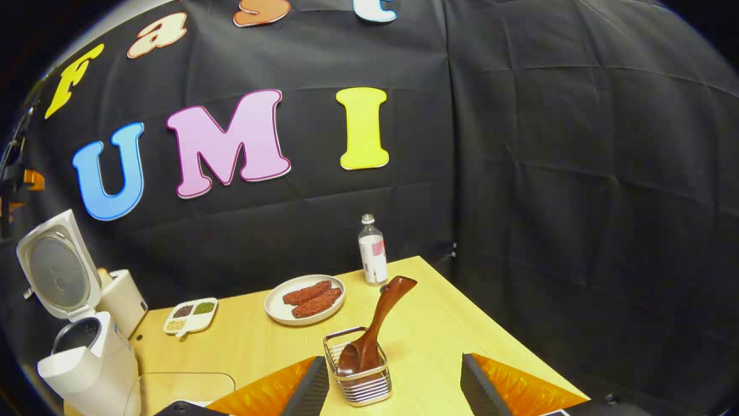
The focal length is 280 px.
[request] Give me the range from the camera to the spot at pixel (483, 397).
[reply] 8.1 centimeters.
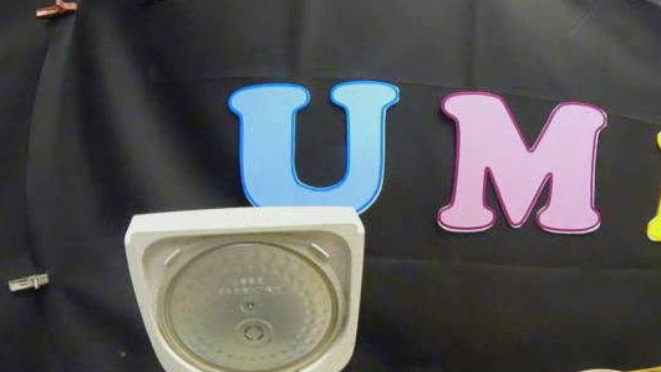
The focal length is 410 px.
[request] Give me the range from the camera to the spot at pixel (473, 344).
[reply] 74.3 centimeters.
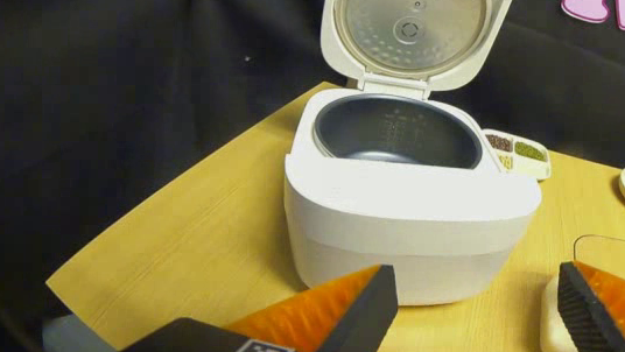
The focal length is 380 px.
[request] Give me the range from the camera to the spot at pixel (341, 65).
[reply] 49.2 centimeters.
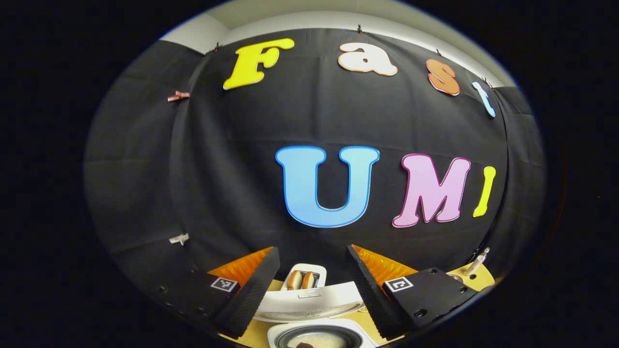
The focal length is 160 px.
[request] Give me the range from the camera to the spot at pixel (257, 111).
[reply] 48.9 centimeters.
